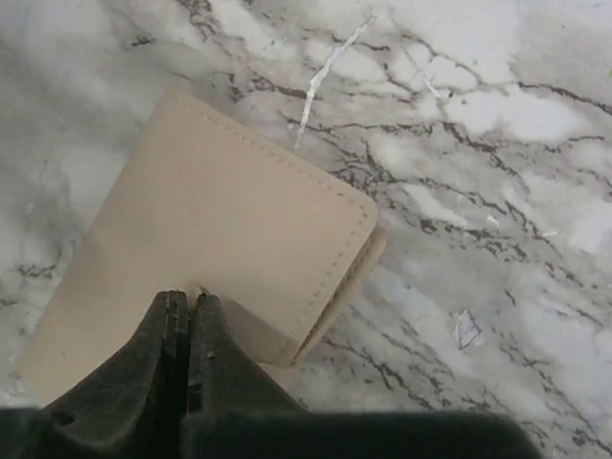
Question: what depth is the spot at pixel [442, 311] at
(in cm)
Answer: 17.7 cm

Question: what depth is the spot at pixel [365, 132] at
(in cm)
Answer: 17.6 cm

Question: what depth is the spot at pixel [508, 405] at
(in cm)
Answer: 17.8 cm

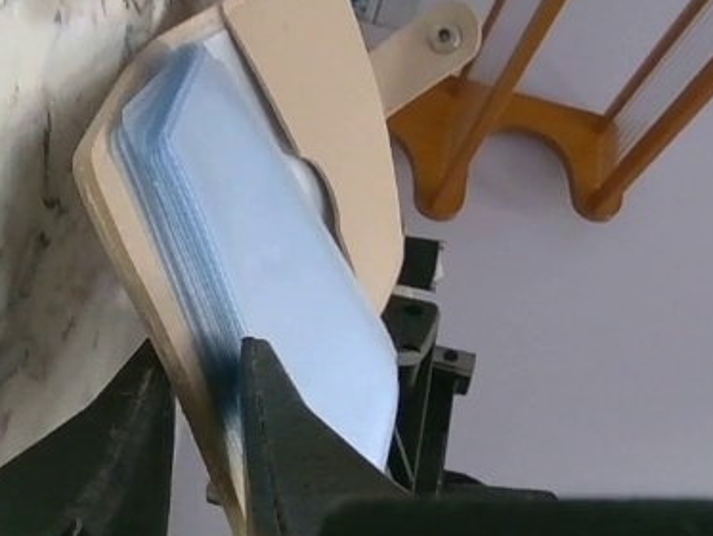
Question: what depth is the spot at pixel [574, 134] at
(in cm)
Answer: 75.9 cm

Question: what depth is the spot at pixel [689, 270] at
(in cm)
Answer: 77.6 cm

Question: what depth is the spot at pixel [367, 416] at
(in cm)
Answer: 18.9 cm

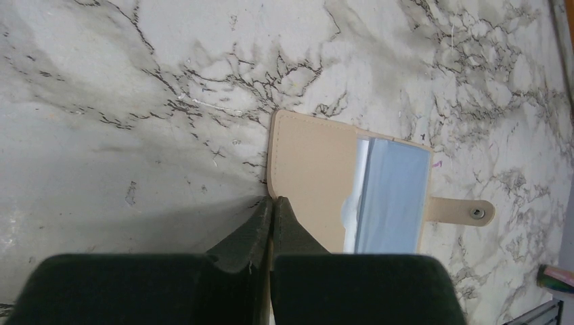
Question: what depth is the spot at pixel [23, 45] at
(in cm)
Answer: 9.3 cm

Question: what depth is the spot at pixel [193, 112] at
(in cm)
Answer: 12.7 cm

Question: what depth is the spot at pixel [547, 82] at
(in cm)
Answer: 42.7 cm

